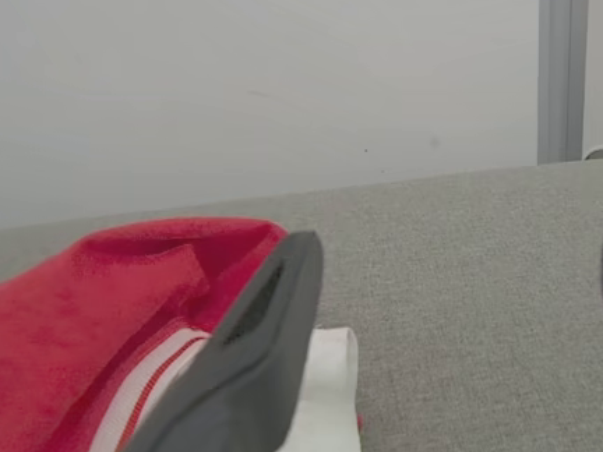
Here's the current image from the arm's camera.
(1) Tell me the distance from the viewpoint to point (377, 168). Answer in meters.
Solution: 0.659 m
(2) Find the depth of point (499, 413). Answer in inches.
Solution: 11.3 in
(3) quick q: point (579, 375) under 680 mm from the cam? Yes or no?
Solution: Yes
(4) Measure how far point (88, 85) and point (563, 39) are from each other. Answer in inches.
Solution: 17.0 in
